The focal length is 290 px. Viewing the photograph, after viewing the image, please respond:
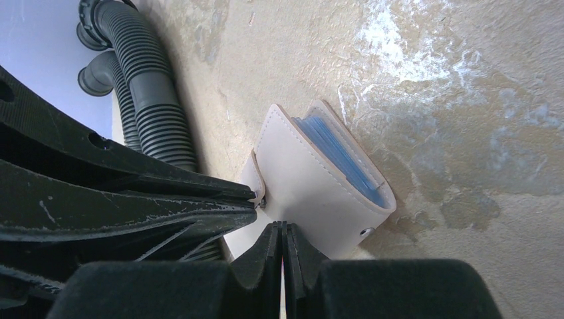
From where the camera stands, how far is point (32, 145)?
0.290 feet

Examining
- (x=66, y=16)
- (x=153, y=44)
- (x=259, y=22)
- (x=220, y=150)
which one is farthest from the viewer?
(x=66, y=16)

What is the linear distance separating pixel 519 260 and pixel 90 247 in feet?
0.52

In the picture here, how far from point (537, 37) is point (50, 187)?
157mm

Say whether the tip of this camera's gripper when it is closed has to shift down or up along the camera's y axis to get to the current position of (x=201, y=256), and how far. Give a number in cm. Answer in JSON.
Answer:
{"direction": "down", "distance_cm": 4.4}

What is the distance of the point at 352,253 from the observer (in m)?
0.15

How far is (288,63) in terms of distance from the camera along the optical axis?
17.6cm

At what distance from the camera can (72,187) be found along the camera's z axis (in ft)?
0.30

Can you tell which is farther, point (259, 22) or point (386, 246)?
point (259, 22)

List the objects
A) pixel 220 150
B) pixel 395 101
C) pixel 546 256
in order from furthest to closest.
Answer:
1. pixel 220 150
2. pixel 395 101
3. pixel 546 256

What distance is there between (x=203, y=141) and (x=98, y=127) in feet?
1.48

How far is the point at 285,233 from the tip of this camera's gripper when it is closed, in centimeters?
2.2

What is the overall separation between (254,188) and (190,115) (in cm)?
15.9

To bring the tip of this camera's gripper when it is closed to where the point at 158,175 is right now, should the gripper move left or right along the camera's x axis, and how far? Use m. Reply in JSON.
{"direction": "left", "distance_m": 0.052}

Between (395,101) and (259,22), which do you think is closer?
(395,101)

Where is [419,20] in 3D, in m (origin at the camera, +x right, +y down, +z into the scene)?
(0.054, -0.058, 0.116)

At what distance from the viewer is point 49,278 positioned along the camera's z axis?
9.4cm

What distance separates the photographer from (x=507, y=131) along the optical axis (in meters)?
0.10

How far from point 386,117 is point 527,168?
0.180ft

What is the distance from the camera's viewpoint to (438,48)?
0.11 m

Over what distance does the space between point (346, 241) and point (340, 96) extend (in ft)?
0.24

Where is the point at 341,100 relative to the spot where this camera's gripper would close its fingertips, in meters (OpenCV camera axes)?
(0.030, -0.068, 0.003)

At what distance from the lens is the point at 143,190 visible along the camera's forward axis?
0.12 meters

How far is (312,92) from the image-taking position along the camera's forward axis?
163 mm

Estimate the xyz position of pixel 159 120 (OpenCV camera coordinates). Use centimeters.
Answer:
(-11.7, -3.9, 26.6)

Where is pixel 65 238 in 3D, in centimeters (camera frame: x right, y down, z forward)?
(-6.5, 2.2, 8.4)

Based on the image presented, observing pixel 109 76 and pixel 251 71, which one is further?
pixel 109 76
